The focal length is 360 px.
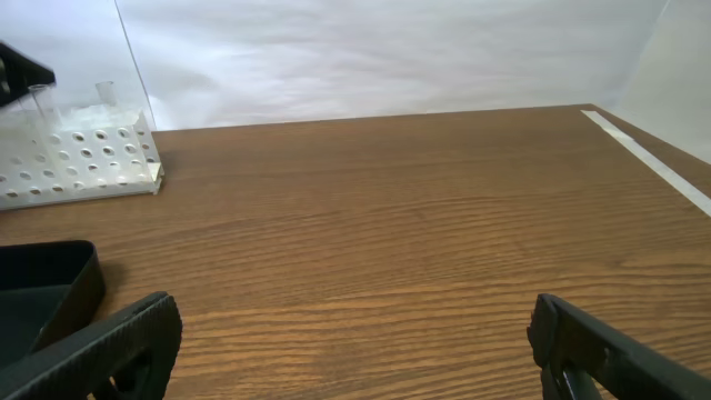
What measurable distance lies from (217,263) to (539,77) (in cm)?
61.1

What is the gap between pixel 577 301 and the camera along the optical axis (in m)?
0.300

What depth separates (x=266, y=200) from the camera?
419 millimetres

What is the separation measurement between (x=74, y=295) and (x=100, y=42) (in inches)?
15.97

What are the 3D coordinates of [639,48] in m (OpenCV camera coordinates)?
(0.501, -0.275, 0.635)

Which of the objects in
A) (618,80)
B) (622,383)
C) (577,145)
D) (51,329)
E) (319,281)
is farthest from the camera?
(618,80)

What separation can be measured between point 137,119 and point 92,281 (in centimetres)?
19.7

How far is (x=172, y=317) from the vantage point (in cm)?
9.5

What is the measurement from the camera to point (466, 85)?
622 millimetres

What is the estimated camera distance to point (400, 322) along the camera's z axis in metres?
0.282

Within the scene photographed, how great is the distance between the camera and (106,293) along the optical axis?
303 mm

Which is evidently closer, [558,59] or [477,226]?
[477,226]

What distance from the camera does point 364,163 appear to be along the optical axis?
49.0 cm

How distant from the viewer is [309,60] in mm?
557

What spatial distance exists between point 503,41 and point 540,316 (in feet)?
2.001

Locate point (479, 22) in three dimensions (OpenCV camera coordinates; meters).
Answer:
(0.194, -0.284, 0.566)

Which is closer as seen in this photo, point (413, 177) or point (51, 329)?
point (51, 329)

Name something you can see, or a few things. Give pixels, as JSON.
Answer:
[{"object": "clear test tubes", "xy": [108, 95]}]
